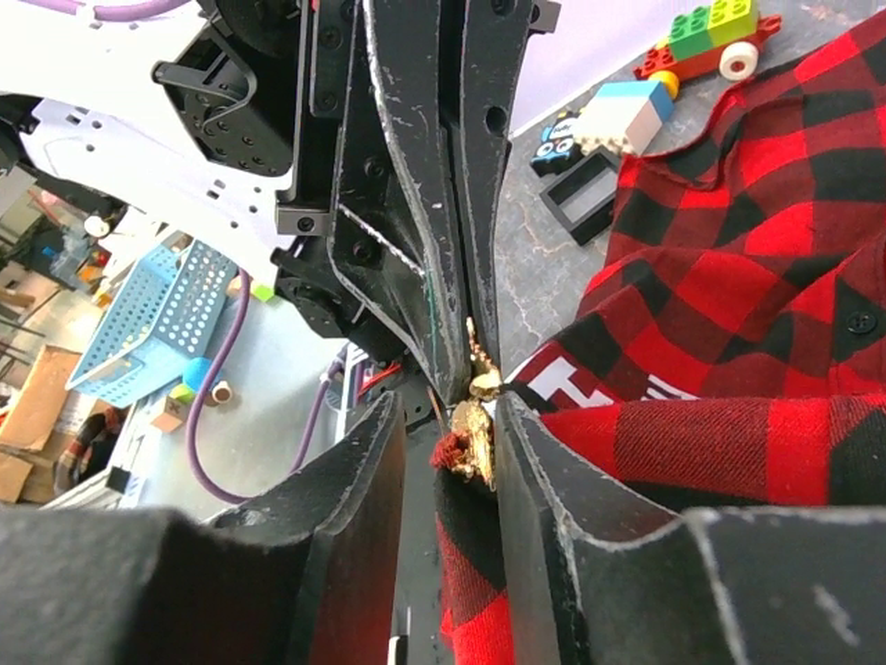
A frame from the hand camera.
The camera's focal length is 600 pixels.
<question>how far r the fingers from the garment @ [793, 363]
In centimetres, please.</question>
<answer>24.2 centimeters</answer>
